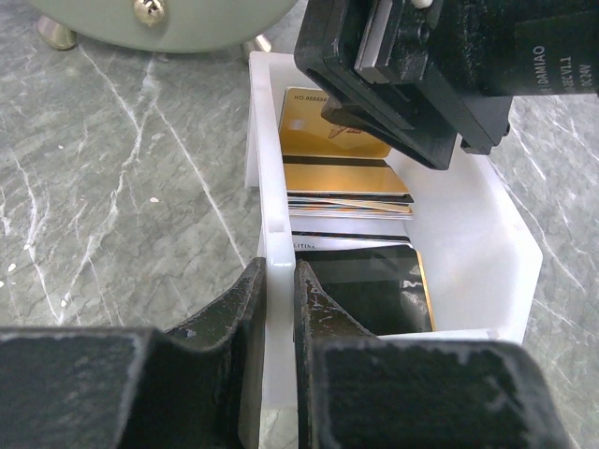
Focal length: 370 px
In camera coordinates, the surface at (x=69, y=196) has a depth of 22.7 cm.
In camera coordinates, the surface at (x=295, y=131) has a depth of 24.0 cm.
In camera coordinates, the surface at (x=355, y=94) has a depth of 11.5 cm.
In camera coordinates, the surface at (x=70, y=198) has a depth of 22.7 cm.
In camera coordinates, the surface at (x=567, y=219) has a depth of 30.0 cm.
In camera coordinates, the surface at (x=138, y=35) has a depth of 26.4 cm.
